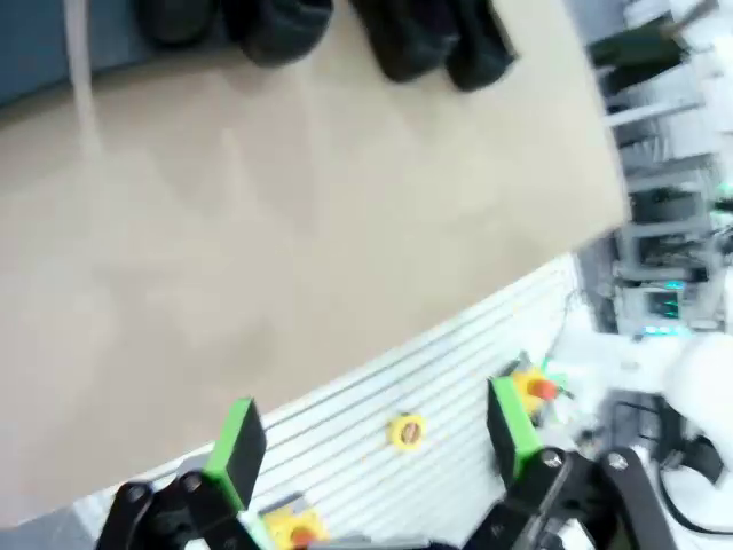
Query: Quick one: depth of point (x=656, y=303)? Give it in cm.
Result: 234.8 centimeters
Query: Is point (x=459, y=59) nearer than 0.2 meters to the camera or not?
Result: no
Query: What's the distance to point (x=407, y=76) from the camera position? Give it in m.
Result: 0.464 meters
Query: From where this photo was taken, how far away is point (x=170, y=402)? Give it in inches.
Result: 14.2 inches
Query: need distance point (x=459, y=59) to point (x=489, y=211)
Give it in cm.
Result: 21.9 centimeters
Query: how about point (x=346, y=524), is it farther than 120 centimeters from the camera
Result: no
